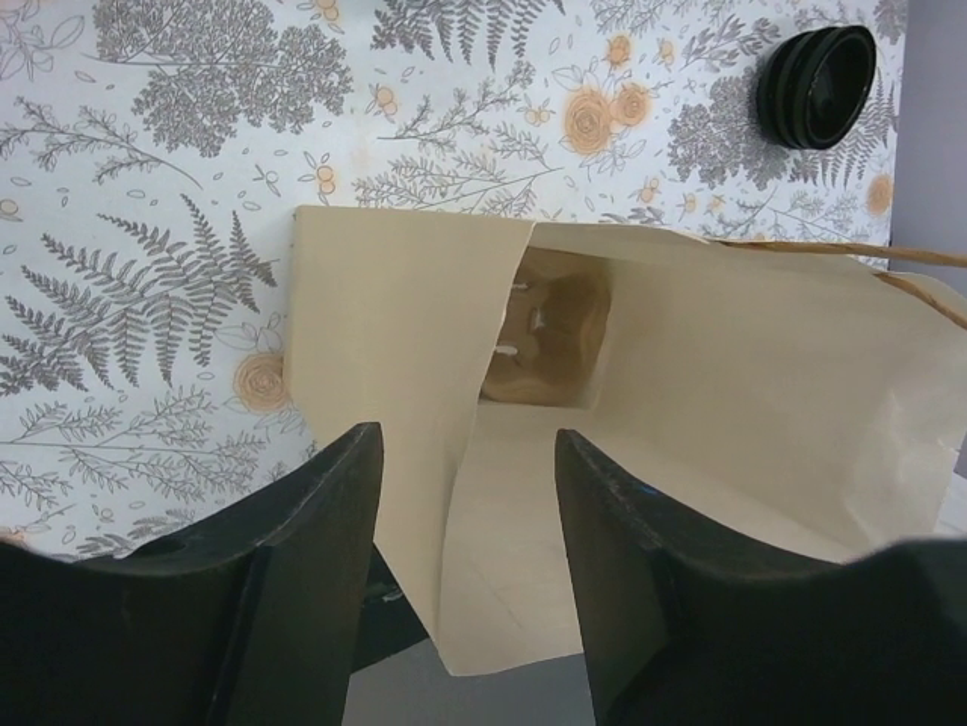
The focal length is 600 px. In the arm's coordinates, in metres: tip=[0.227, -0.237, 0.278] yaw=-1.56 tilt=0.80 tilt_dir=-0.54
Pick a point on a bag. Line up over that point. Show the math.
Bag: pixel (726, 378)
Where the gripper would land: (278, 319)
Offset right in the picture ≈ 0.211 m
Offset up in the picture ≈ -0.027 m
Picture right, in the arm's axes = (cos(yaw), sin(yaw)) = (cos(-1.56), sin(-1.56)) = (0.011, -1.000)
Picture up, in the arm's axes = (-sin(yaw), cos(yaw)) = (1.000, 0.011)
Move = offset right · picture right + offset up · picture up = 0.211 · (0.011, -1.000) + (-0.027) · (1.000, 0.011) = (-0.025, -0.211) m
Target = tip + move = (0.227, -0.237) + (-0.025, -0.211) = (0.202, -0.448) m
Length of the move = √((-0.025)² + (-0.211)²) = 0.212 m
Already lined up (within 0.02 m)? 0.212 ≥ 0.02, so no
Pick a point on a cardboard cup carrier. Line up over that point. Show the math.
Cardboard cup carrier: pixel (547, 325)
Where the gripper would land: (278, 319)
Offset right in the picture ≈ 0.189 m
Offset up in the picture ≈ -0.015 m
Picture right, in the arm's axes = (cos(yaw), sin(yaw)) = (cos(-1.56), sin(-1.56)) = (0.011, -1.000)
Picture up, in the arm's axes = (-sin(yaw), cos(yaw)) = (1.000, 0.011)
Move = offset right · picture right + offset up · picture up = 0.189 · (0.011, -1.000) + (-0.015) · (1.000, 0.011) = (-0.013, -0.189) m
Target = tip + move = (0.227, -0.237) + (-0.013, -0.189) = (0.214, -0.426) m
Length of the move = √((-0.013)² + (-0.189)²) = 0.189 m
Already lined up (within 0.02 m)? 0.189 ≥ 0.02, so no
